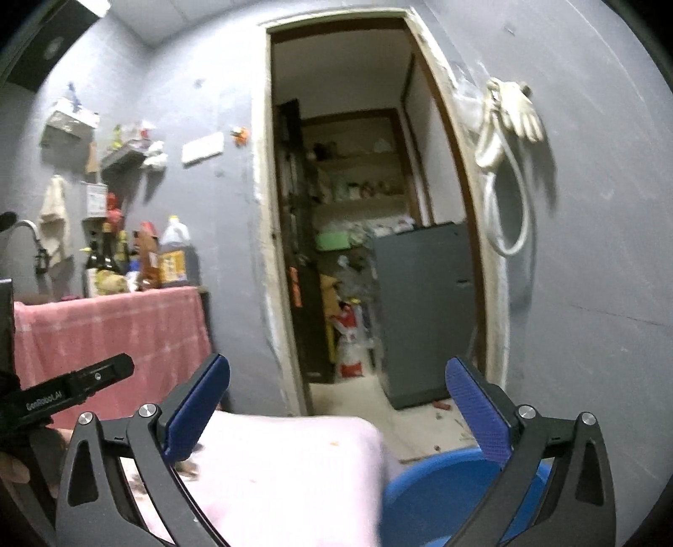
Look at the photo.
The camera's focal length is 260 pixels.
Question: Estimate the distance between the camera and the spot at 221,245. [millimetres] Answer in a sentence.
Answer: Seen from the camera, the spot at 221,245 lies at a depth of 786 mm.

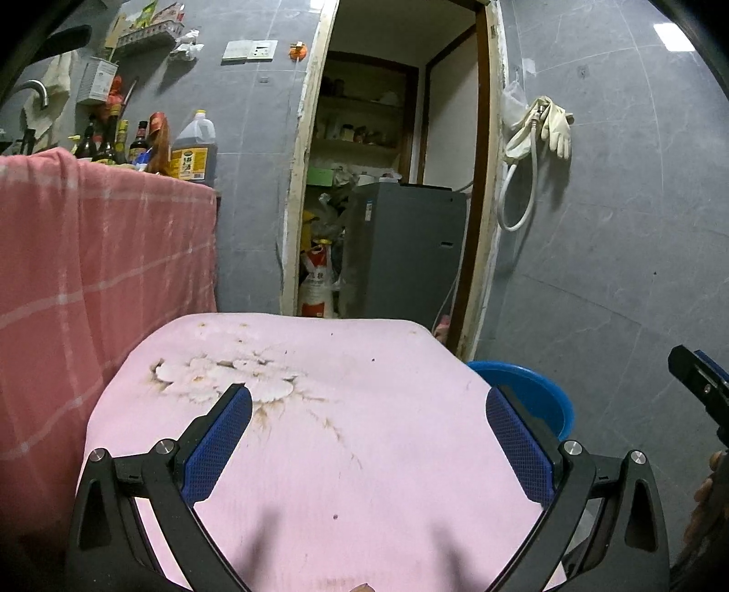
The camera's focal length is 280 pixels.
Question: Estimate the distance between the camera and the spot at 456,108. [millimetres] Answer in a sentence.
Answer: Seen from the camera, the spot at 456,108 lies at a depth of 1350 mm.

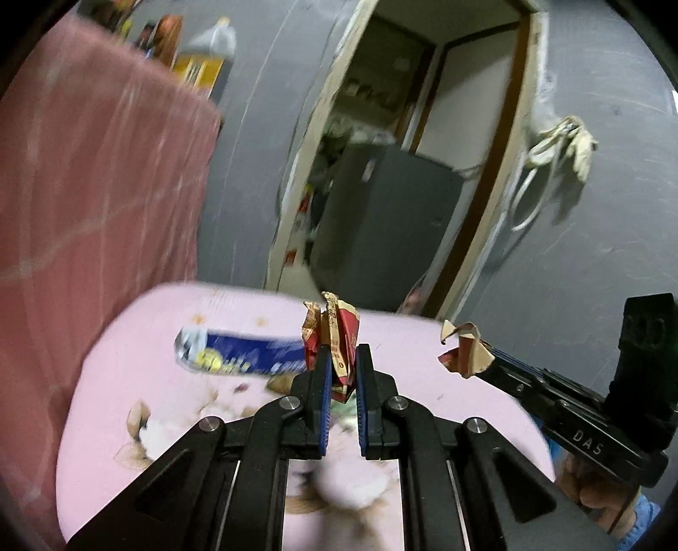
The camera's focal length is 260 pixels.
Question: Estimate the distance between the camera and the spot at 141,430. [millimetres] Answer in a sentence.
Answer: Seen from the camera, the spot at 141,430 lies at a depth of 111 mm.

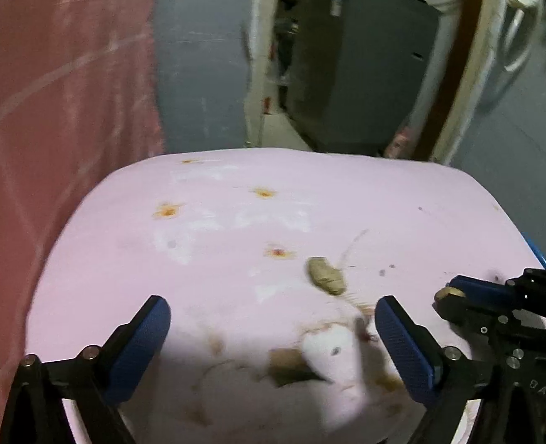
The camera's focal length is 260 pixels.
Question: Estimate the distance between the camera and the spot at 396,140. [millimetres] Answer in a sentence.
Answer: Seen from the camera, the spot at 396,140 lies at a depth of 1107 mm.

